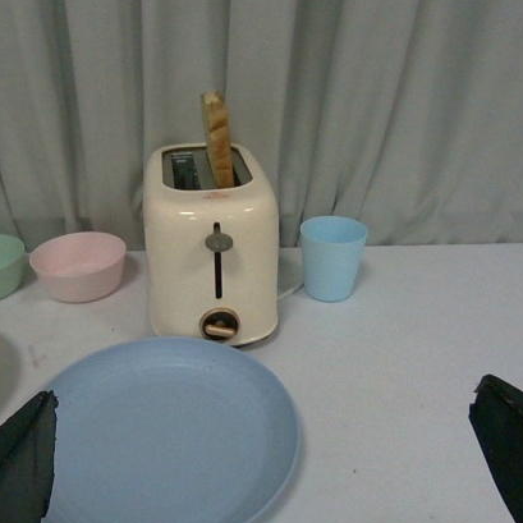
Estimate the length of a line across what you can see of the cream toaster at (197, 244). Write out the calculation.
Physical size ≈ 12.6 cm
Endpoints: (146, 244), (278, 244)
Apparent size = 278 - 146 = 132 px
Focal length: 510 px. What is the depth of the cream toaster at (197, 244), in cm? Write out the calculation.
Depth = focal length × physical size / apparent size = 510 × 12.6 / 132 = 48.7 cm
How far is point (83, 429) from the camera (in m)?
0.431
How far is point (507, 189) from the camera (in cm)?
66.9
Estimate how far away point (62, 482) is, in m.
0.383
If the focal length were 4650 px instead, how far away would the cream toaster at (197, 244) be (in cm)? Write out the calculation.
Depth = focal length × physical size / apparent size = 4650 × 12.6 / 132 = 443.9 cm
